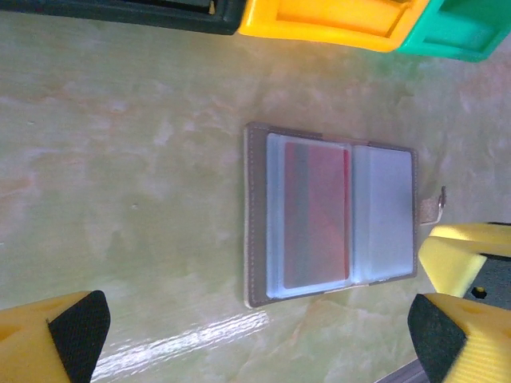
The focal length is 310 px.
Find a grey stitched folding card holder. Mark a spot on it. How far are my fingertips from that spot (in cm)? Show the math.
Where the fingertips would meet: at (259, 289), depth ≈ 9.5 cm
Grey stitched folding card holder: at (332, 209), depth ≈ 20.1 cm
Ahead = object depth - fingertip depth = 20.1 - 9.5 = 10.6 cm
Right of the fingertips ≈ 4.8 cm
Down from the fingertips ≈ -1.8 cm
Straight-line distance = sqrt(ahead^2 + right^2 + down^2) = sqrt(10.6^2 + 4.8^2 + (-1.8)^2) = 11.8 cm
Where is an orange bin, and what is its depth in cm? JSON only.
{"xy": [378, 25], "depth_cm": 18.9}
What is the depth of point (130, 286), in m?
0.148
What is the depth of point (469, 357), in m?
0.069
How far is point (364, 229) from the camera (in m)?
0.216
